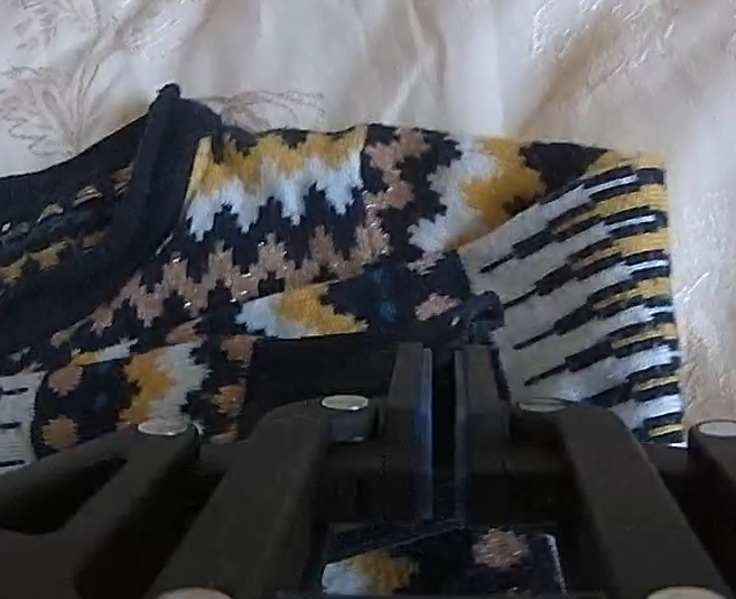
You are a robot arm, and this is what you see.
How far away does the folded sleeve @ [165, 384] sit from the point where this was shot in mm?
245

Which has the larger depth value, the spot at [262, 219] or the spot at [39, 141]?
spot at [39, 141]

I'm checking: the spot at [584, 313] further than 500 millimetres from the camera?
No.

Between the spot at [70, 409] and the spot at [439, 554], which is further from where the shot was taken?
spot at [70, 409]

